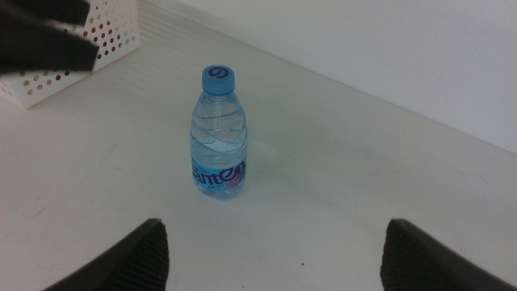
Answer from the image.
Compute the distance along the gripper's forward axis from the finger tips to the bottle.
0.263 m

What direction, left or right, puts the gripper in line with the bottle?
left

